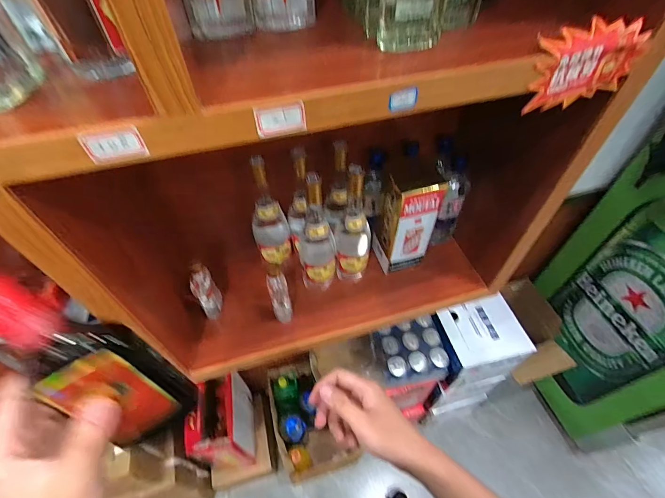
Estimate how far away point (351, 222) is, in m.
0.638
